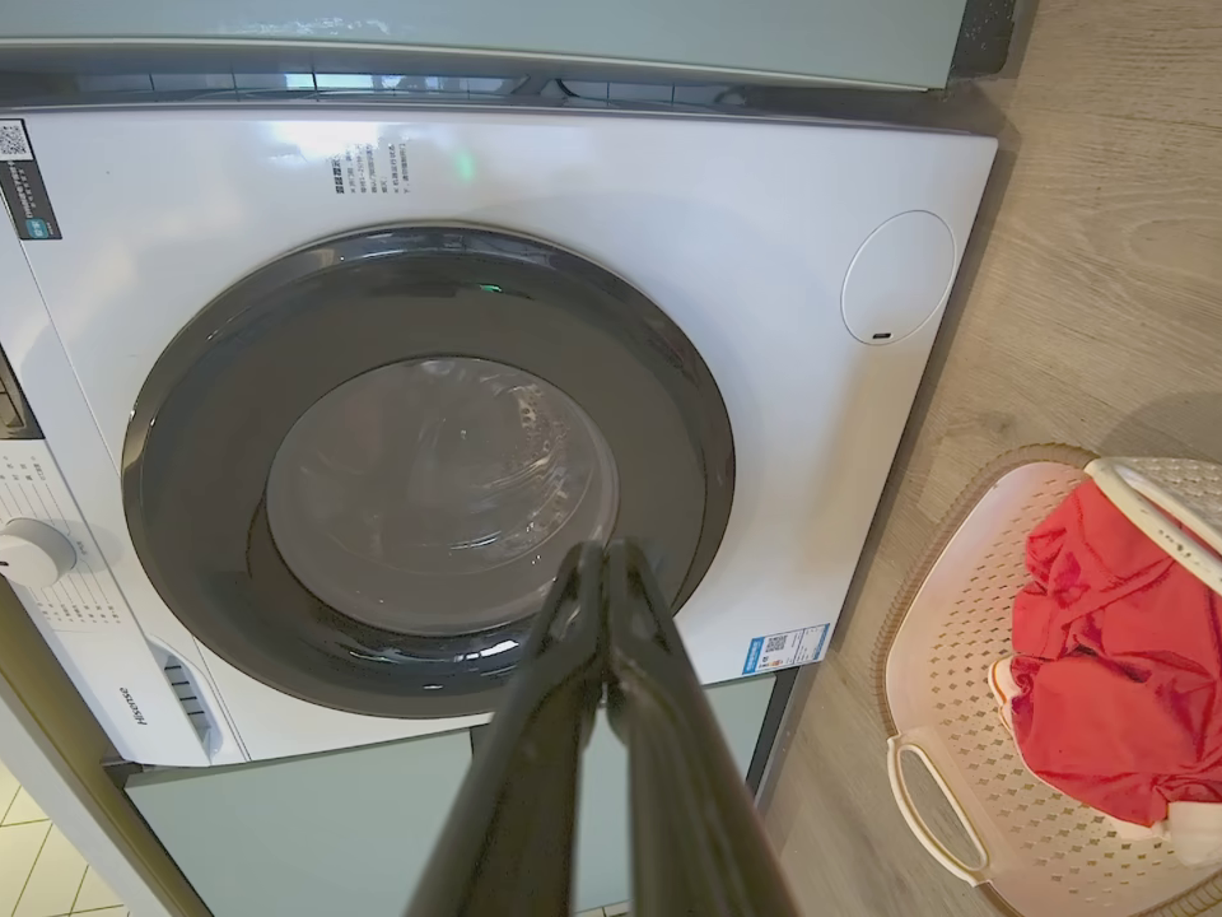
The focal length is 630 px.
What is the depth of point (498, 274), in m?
0.419
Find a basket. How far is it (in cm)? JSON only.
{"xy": [1052, 864], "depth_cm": 41.8}
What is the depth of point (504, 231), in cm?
41.7
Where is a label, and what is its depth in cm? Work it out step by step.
Location: (791, 647)
Edge pixels: (746, 657), (826, 641)
Size in the image = sqrt((826 - 746)**2 + (657 - 641)**2) = 82 px
Real size ~ 10.7 cm
Distance = focal length * real size / size in the image = 630 * 10.7 / 82 = 82.2 cm
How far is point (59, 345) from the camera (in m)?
0.422
